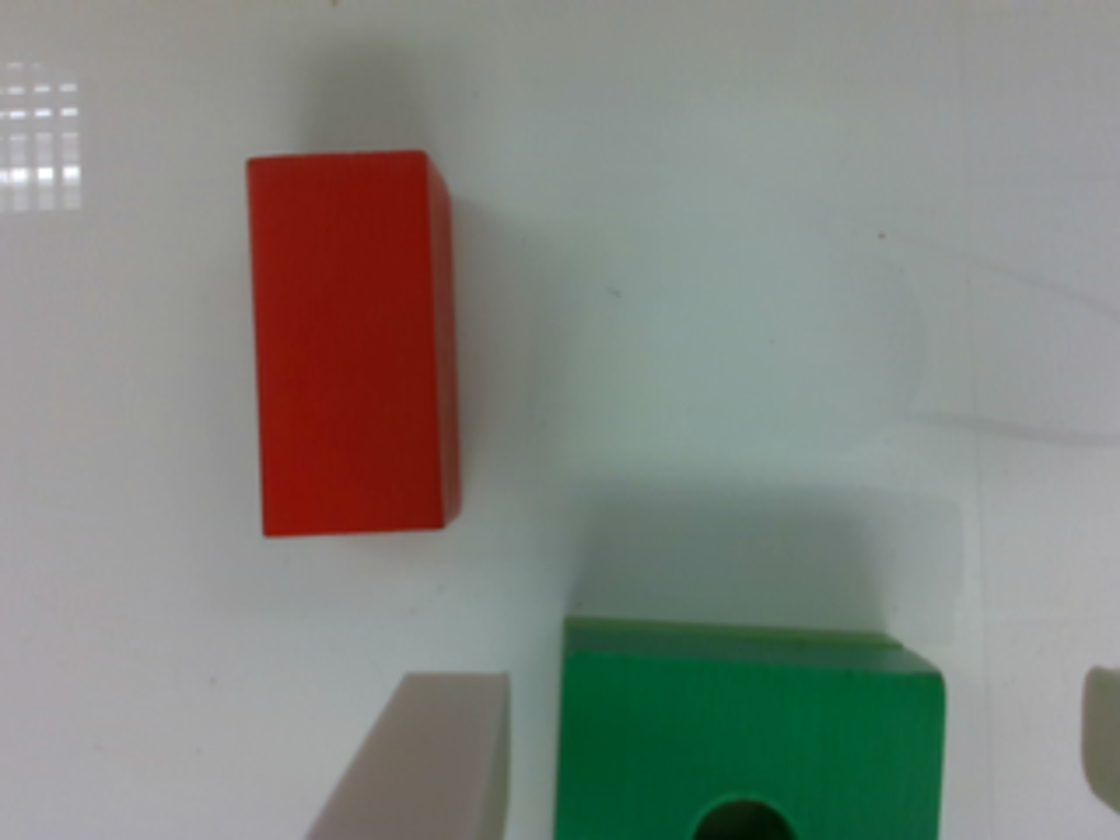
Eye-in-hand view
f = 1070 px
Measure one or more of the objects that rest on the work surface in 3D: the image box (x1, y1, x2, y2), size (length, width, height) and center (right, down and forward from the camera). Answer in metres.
- red rectangular block: [248, 150, 458, 536], [0.058, 0.029, 0.029], [-0.032, -0.012, 0.181] m

